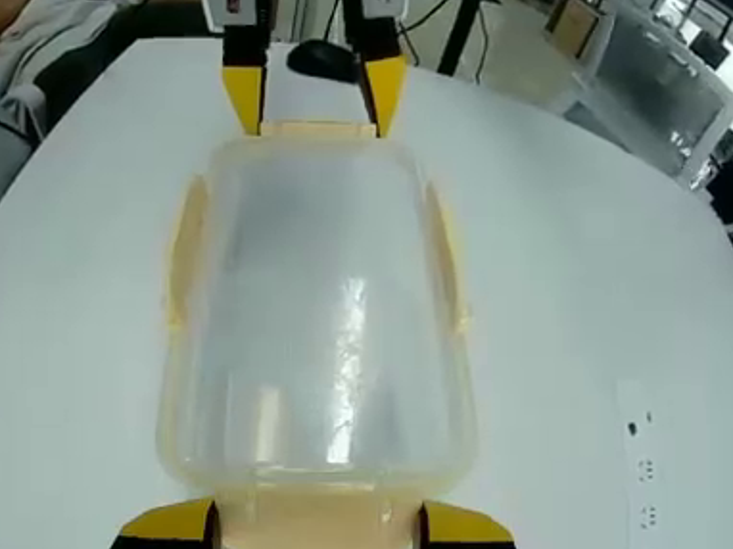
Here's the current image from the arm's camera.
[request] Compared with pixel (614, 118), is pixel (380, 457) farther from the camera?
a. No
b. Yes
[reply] a
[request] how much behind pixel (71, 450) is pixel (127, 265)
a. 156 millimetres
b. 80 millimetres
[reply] b
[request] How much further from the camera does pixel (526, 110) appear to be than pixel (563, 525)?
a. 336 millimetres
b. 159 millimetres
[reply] a
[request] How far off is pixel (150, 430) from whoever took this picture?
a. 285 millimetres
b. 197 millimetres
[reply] b
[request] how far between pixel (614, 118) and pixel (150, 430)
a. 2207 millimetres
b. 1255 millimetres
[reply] b
